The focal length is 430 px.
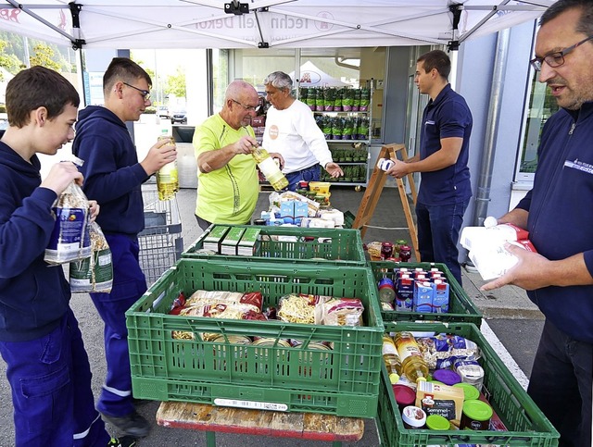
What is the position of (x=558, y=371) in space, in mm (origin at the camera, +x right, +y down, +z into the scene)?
(1125, 637, 1863)

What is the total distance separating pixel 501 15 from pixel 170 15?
10.6ft

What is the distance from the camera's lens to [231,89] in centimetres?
320

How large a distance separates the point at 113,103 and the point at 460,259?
427 centimetres

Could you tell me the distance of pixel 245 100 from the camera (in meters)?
3.20

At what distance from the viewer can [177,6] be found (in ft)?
14.8

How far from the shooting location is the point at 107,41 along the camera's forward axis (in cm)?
463

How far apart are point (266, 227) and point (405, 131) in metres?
8.55

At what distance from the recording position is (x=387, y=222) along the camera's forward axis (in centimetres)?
749

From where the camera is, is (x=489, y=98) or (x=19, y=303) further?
(x=489, y=98)

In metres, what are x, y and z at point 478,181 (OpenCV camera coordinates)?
(2.16, -0.50, 5.15)

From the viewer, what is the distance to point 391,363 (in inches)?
76.0

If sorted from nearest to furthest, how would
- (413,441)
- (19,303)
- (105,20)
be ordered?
(413,441) → (19,303) → (105,20)

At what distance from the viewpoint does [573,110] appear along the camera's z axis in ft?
5.51

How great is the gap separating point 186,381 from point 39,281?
751mm

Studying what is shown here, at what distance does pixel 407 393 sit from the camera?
1699 mm

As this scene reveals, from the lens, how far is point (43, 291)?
5.77ft

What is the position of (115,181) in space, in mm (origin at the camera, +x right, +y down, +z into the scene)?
(-942, -217, 2254)

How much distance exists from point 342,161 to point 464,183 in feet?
20.4

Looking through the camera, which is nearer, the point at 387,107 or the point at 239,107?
the point at 239,107

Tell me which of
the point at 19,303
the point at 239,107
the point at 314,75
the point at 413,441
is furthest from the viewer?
the point at 314,75

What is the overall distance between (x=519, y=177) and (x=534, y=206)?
148 inches
